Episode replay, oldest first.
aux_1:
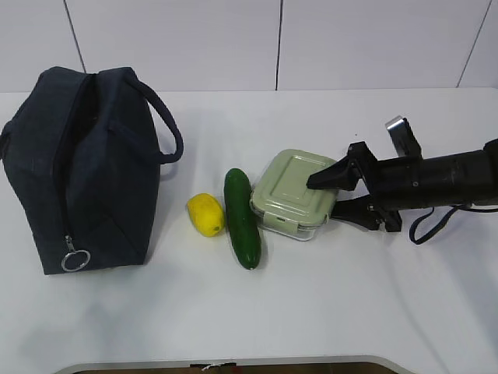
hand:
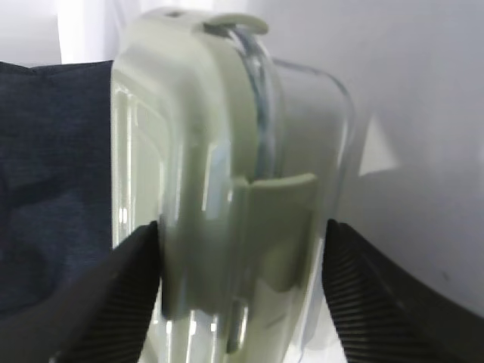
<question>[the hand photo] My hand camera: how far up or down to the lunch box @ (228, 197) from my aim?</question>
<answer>up: 31 mm</answer>
